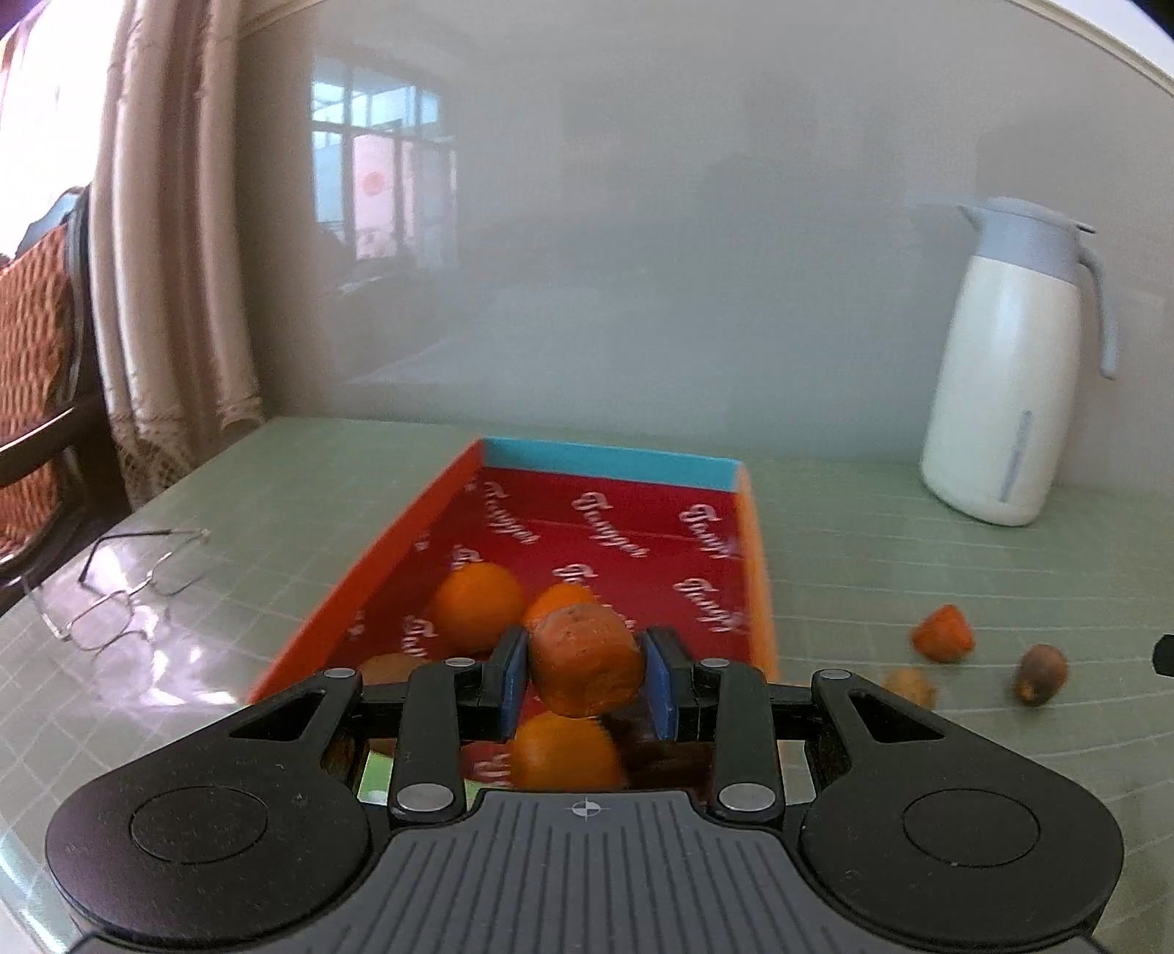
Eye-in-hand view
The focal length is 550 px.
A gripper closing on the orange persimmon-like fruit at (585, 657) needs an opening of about 1.0 inches.
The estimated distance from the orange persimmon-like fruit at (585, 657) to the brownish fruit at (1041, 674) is 9.8 inches.
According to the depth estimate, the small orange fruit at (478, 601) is 9.4 inches from the camera.
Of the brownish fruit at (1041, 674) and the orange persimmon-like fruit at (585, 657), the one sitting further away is the brownish fruit.
